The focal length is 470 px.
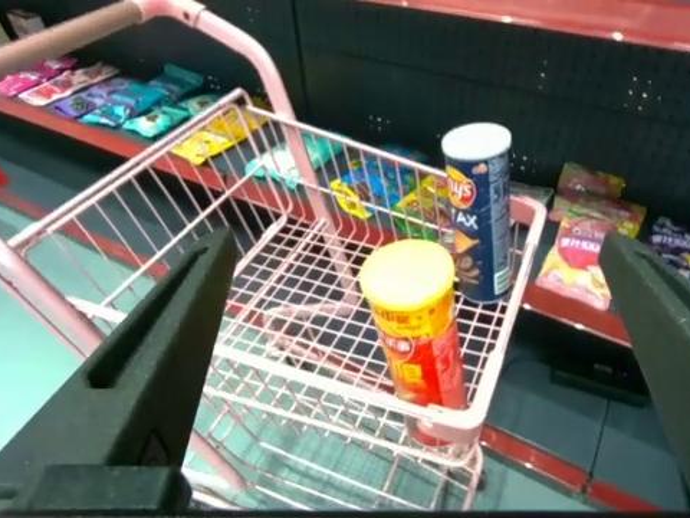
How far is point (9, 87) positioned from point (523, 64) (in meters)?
1.371

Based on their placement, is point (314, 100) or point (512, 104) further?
point (314, 100)

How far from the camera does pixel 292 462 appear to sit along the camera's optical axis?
102.7 cm

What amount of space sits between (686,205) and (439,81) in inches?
20.14

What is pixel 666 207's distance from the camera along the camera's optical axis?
814mm

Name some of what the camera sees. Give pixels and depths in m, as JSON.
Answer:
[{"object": "red can", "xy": [416, 338], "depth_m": 0.341}, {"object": "blue can", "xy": [482, 209], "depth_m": 0.483}]

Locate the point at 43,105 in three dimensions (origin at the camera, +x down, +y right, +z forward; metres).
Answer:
(-0.397, -0.777, 1.293)

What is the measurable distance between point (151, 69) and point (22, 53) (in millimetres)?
948

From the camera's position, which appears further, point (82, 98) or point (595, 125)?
point (82, 98)

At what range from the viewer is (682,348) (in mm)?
87

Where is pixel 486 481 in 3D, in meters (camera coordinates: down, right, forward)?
(0.487, 0.311, 0.988)

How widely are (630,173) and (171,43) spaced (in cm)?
115.4

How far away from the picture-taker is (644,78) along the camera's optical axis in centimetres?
71.5

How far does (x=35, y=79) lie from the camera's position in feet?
4.611

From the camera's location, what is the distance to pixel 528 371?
1.034 meters

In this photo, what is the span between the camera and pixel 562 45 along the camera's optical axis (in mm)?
753

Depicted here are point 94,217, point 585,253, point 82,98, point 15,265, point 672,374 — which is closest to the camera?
point 672,374

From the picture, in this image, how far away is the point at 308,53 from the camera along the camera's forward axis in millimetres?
1041
